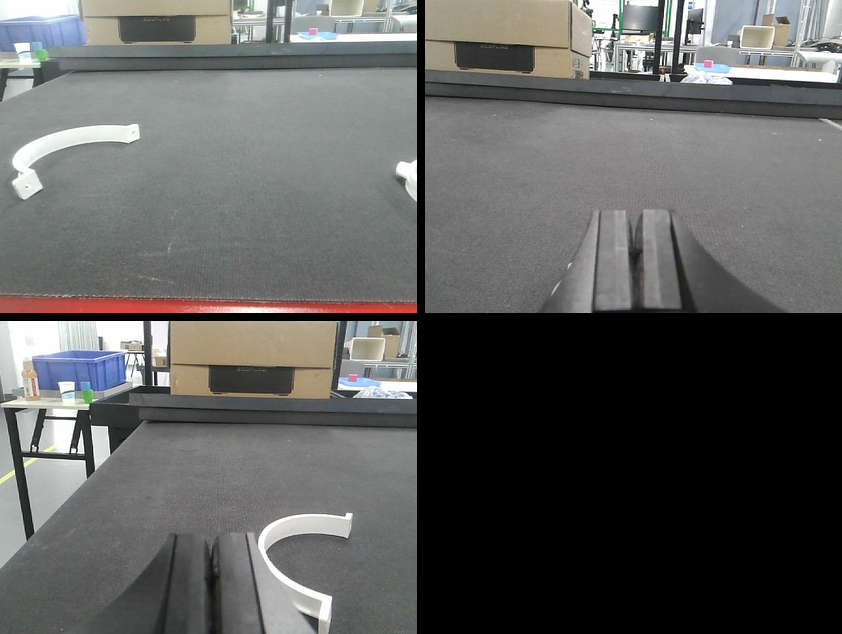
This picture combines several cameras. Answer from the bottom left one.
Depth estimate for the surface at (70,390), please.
139.7 cm
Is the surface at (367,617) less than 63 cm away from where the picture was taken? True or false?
True
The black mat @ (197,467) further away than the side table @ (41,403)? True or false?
False
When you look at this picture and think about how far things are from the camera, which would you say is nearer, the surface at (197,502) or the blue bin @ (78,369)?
The surface at (197,502)
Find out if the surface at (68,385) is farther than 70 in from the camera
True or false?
False
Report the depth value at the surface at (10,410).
138.1 cm
